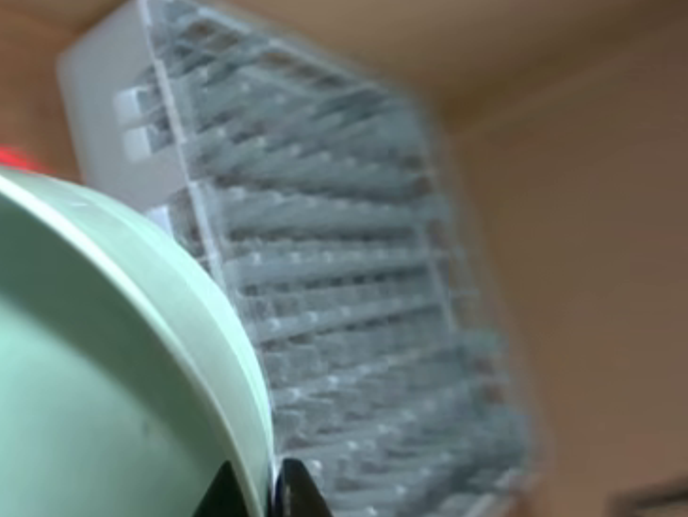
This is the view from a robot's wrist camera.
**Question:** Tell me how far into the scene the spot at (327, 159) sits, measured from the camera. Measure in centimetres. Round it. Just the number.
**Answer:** 60

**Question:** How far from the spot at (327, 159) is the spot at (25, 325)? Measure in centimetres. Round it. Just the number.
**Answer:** 49

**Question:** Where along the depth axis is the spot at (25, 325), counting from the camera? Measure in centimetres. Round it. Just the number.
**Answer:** 13

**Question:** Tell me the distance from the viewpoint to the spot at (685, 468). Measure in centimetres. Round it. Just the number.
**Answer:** 85

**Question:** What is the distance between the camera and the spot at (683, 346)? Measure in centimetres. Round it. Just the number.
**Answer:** 85

